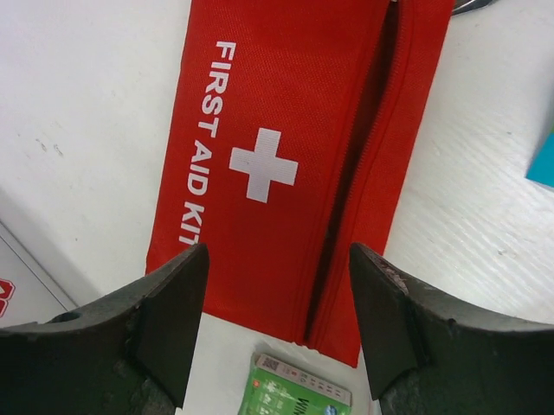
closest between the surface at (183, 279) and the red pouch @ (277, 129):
The surface at (183, 279).
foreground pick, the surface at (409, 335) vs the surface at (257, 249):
The surface at (409, 335).
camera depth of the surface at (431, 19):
15.0 centimetres.
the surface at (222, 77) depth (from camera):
17.4 centimetres.
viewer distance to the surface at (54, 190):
23.9 centimetres.
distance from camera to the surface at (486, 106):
16.2 centimetres.
